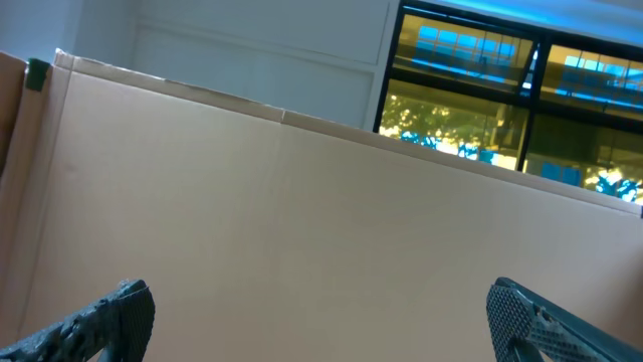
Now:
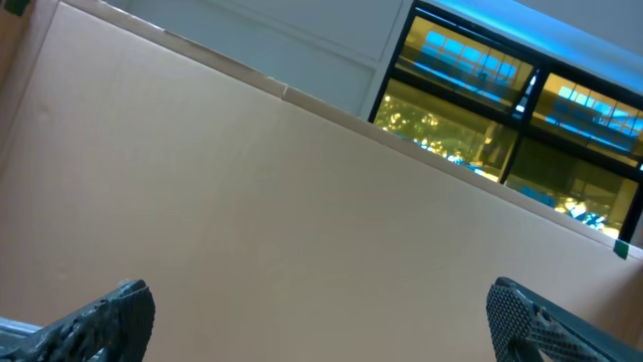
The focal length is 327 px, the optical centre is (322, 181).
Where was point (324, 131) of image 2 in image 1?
[325, 146]
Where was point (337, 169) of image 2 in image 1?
[343, 180]
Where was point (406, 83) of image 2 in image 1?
[406, 81]
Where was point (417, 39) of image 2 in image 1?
[410, 36]
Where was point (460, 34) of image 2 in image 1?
[452, 24]
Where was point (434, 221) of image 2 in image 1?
[447, 215]
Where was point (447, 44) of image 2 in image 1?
[441, 36]
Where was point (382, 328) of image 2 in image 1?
[413, 328]
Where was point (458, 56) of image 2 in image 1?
[454, 45]
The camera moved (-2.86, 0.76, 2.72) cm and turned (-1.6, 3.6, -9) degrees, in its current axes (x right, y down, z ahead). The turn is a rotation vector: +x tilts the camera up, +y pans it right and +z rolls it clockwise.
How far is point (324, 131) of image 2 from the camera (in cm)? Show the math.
In image 1: (325, 146)
Lens distortion: small
With the camera's turn undone = (325, 146) rotated by (1.6, -3.6, 9) degrees = (311, 136)
Shift in x = 311 - 324 = -13 px
Pixels from centre = 311 - 322 = -11 px
Depth = (focal length · move right - pixels from centre · move ahead) / shift = (327 · (-2.86) - (-11) · 2.72) / (-13) = (-935.22 - (-29.92)) / (-13) = -905.3 / (-13) = 69.6 cm
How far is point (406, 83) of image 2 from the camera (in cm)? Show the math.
In image 1: (406, 81)
Lens distortion: small
With the camera's turn undone = (406, 81) rotated by (1.6, -3.6, 9) degrees = (400, 85)
Shift in x = 400 - 406 = -6 px, too small to triangulate
Depth by eye ≈ 214.3 cm
